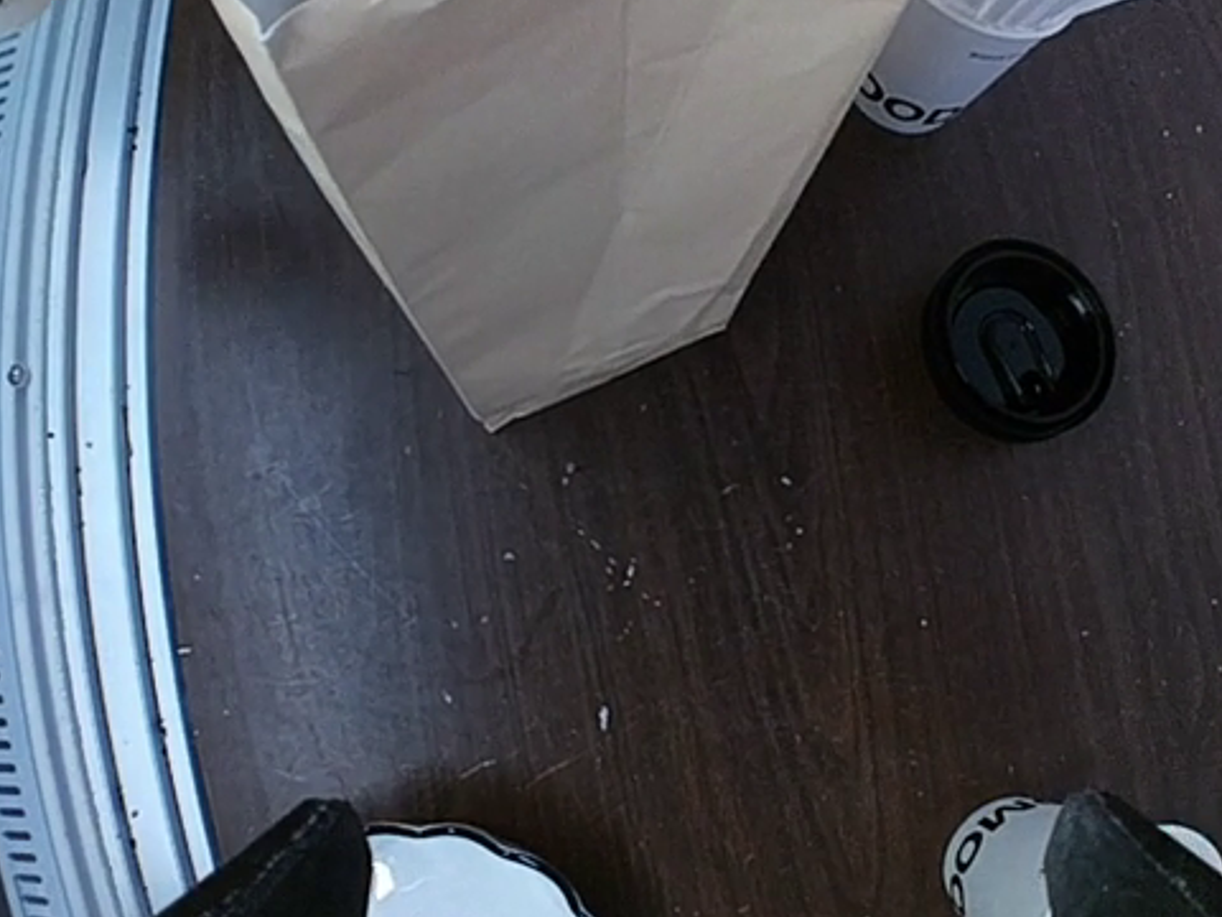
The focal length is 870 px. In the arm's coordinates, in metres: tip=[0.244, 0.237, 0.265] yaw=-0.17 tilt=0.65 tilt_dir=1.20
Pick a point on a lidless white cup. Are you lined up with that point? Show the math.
Lidless white cup: pixel (996, 852)
Going straight down, the gripper lands at: (615, 673)
Offset right in the picture ≈ 0.145 m
Offset up in the picture ≈ -0.078 m
Picture right, in the arm's axes = (cos(yaw), sin(yaw)) = (cos(-0.17), sin(-0.17)) = (0.986, -0.169)
Picture up, in the arm's axes = (-sin(yaw), cos(yaw)) = (0.169, 0.986)
Move = offset right × picture right + offset up × picture up = 0.145 × (0.986, -0.169) + (-0.078) × (0.169, 0.986) = (0.130, -0.101) m
Target = tip + move = (0.244, 0.237) + (0.130, -0.101) = (0.374, 0.136) m
Distance to move = √(0.130² + (-0.101)²) = 0.165 m
Lined up (within 0.02 m)? 0.165 ≥ 0.02, so no
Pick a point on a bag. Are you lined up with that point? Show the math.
Bag: pixel (561, 39)
Going straight down, the gripper lands at: (615, 673)
Offset right in the picture ≈ -0.020 m
Offset up in the picture ≈ 0.116 m
Picture right, in the arm's axes = (cos(yaw), sin(yaw)) = (cos(-0.17), sin(-0.17)) = (0.986, -0.169)
Picture up, in the arm's axes = (-sin(yaw), cos(yaw)) = (0.169, 0.986)
Move = offset right × picture right + offset up × picture up = -0.020 × (0.986, -0.169) + 0.116 × (0.169, 0.986) = (0.000, 0.118) m
Target = tip + move = (0.244, 0.237) + (0.000, 0.118) = (0.244, 0.355) m
Distance to move = √(0.000² + 0.118²) = 0.118 m
Lined up (within 0.02 m)? 0.118 ≥ 0.02, so no
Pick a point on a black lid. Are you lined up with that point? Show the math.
Black lid: pixel (1019, 329)
Going straight down, the gripper lands at: (615, 673)
Offset right in the picture ≈ 0.180 m
Offset up in the picture ≈ 0.144 m
Picture right, in the arm's axes = (cos(yaw), sin(yaw)) = (cos(-0.17), sin(-0.17)) = (0.986, -0.169)
Picture up, in the arm's axes = (-sin(yaw), cos(yaw)) = (0.169, 0.986)
Move = offset right × picture right + offset up × picture up = 0.180 × (0.986, -0.169) + 0.144 × (0.169, 0.986) = (0.202, 0.112) m
Target = tip + move = (0.244, 0.237) + (0.202, 0.112) = (0.446, 0.349) m
Distance to move = √(0.202² + 0.112²) = 0.231 m
Lined up (within 0.02 m)? 0.231 ≥ 0.02, so no
